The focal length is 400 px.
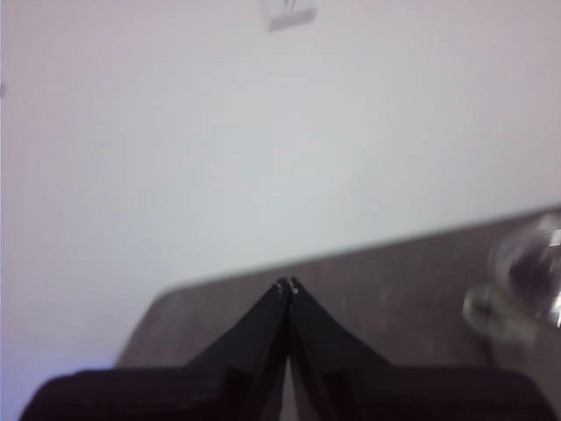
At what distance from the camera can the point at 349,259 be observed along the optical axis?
2.633 ft

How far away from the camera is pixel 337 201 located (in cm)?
80.6

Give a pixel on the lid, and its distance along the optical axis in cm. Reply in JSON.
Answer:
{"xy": [526, 273], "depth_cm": 42.8}

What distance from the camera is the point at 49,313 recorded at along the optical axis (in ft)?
2.858

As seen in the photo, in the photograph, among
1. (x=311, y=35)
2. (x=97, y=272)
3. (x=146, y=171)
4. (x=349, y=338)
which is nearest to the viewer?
(x=349, y=338)

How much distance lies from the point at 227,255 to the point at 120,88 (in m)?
0.381

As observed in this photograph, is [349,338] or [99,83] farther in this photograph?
[99,83]

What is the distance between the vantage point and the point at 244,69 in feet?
2.383

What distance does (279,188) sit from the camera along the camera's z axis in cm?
79.4

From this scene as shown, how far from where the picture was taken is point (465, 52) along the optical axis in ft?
2.368

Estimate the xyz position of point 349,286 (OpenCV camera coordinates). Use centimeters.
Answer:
(11.0, 13.4, 70.4)

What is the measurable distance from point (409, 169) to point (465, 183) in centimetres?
11.8

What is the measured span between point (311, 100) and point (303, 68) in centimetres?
5.7

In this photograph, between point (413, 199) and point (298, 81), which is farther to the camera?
point (413, 199)

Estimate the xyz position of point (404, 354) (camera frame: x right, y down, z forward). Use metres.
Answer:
(0.153, 0.188, 0.522)

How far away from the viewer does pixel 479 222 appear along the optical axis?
2.673ft

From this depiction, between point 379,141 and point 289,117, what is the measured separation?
18.1 centimetres

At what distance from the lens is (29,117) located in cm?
74.6
